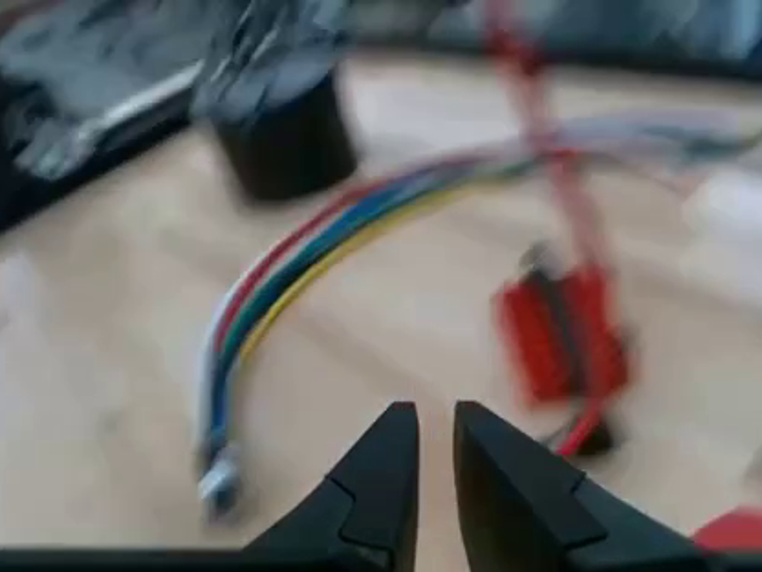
Operator: Confirm or deny: the black spool is wider than 6 inches.
A) No B) Yes
Robot: A
Operator: Can you tell me whether the black spool or the small red ridged block at (x=530, y=336) is closer to the camera?
A) the black spool B) the small red ridged block
Robot: B
